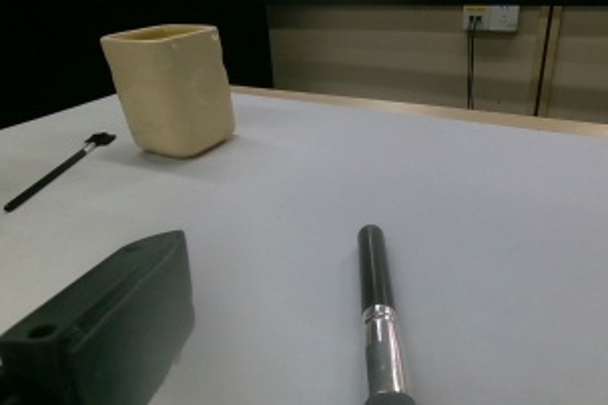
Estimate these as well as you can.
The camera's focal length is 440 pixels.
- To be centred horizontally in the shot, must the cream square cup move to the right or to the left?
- right
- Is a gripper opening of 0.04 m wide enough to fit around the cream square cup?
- no
